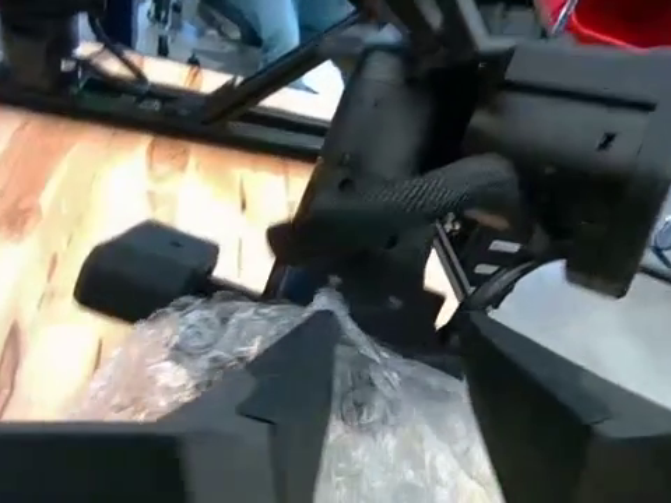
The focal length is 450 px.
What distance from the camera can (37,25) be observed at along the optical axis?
0.38m

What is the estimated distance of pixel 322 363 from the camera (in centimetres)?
8.5

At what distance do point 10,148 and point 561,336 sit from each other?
4.910 feet

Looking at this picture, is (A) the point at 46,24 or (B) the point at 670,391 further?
(B) the point at 670,391

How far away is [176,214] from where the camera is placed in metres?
0.34

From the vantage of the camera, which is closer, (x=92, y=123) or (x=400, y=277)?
(x=400, y=277)

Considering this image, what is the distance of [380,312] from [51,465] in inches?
4.14

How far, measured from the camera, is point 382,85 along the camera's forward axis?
0.16 meters

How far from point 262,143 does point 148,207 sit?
5.20 inches

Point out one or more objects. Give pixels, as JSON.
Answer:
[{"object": "wrap", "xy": [372, 405]}]

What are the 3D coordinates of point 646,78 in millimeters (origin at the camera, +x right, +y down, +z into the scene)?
(83, -46, 116)

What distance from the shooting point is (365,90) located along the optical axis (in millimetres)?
157

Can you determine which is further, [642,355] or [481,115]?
[642,355]

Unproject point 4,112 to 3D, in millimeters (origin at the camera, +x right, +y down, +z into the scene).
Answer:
(-266, -112, 380)

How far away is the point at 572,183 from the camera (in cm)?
12.4

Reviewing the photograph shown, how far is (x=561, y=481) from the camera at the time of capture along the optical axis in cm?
6.3

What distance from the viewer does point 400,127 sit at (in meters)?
0.15

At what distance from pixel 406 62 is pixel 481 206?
0.06 m
